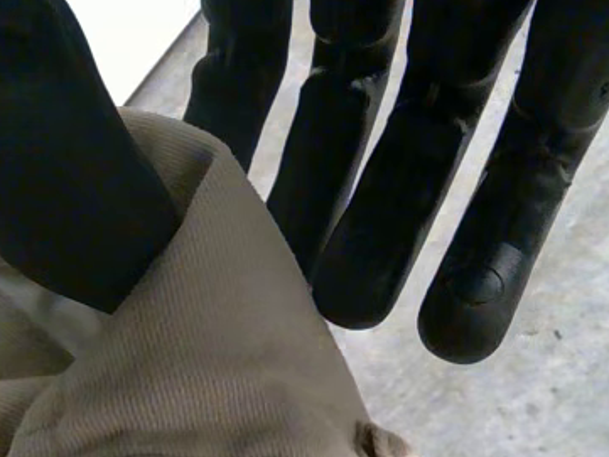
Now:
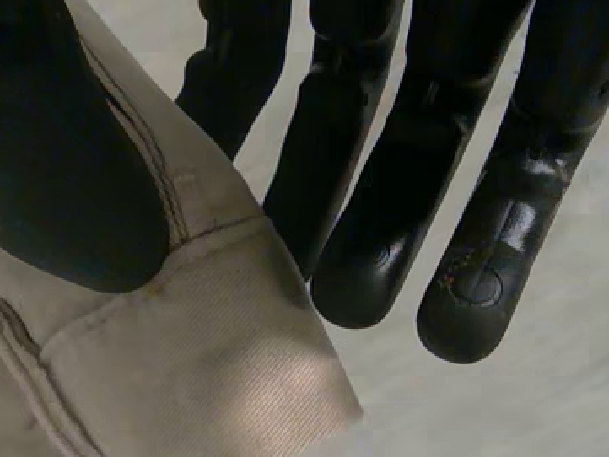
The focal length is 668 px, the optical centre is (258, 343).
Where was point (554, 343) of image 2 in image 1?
out of view
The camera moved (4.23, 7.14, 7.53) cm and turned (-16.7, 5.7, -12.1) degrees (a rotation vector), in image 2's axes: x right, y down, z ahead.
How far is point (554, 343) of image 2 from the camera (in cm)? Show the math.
In image 1: out of view, so can't triangulate
Estimated depth ≈ 58.0 cm
